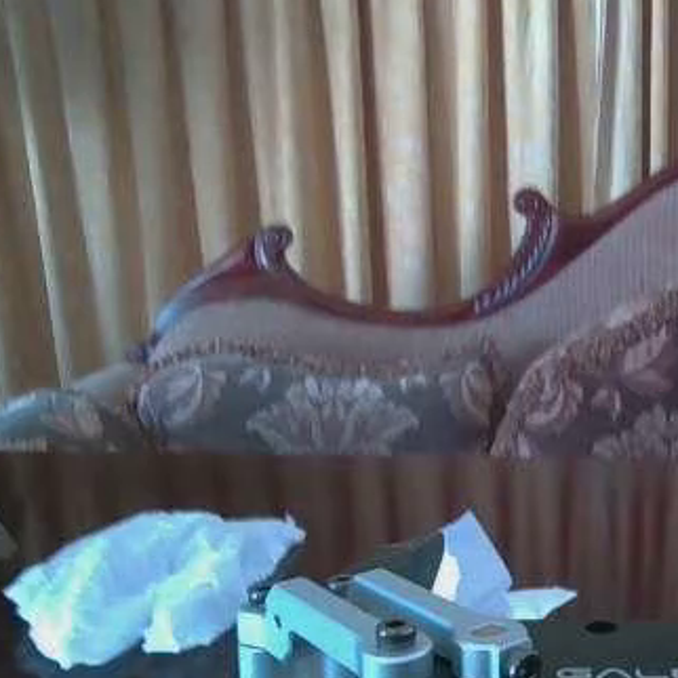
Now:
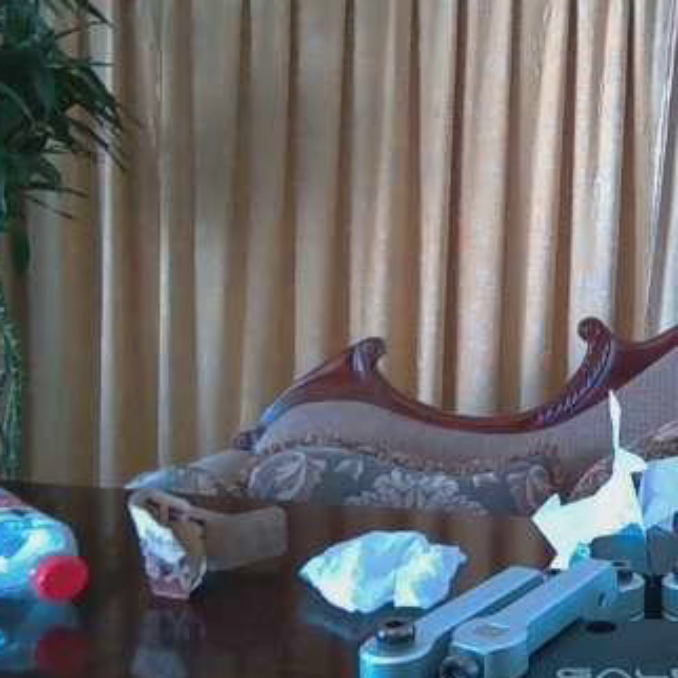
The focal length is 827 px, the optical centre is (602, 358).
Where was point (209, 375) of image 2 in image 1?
[105, 278]
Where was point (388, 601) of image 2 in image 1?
[143, 636]
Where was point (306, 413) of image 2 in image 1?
[204, 317]
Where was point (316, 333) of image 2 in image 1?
[222, 222]
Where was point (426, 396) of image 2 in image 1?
[353, 289]
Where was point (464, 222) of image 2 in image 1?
[379, 84]
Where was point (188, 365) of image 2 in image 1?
[79, 268]
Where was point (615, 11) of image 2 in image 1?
out of view
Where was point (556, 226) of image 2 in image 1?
[487, 84]
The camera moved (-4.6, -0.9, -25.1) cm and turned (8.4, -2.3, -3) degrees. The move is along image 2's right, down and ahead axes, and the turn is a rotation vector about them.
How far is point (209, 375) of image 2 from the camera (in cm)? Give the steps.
Match in image 1: (105, 278)
Lens distortion: small
Without the rotation = (105, 278) rotated by (-8.4, 2.3, 3) degrees = (153, 376)
Shift in x = 153 − 209 = -56 px
Pixels from centre = 153 − 602 = -449 px
Depth = (focal length × move right − pixels from centre × move ahead) / shift = (827 × (-4.6) − (-449) × (-25.1)) / (-56) = (-3804.2 − 11269.9) / (-56) = -15074.1 / (-56) = 269.2 cm
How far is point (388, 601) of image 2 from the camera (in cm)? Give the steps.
Match in image 1: (143, 636)
Lens distortion: small
Without the rotation = (143, 636) rotated by (-8.4, 2.3, 3) degrees = (142, 746)
Shift in x = 142 − 388 = -246 px
Pixels from centre = 142 − 602 = -460 px
Depth = (focal length × move right − pixels from centre × move ahead) / shift = (827 × (-4.6) − (-460) × (-25.1)) / (-246) = (-3804.2 − 11546) / (-246) = -15350.2 / (-246) = 62.4 cm
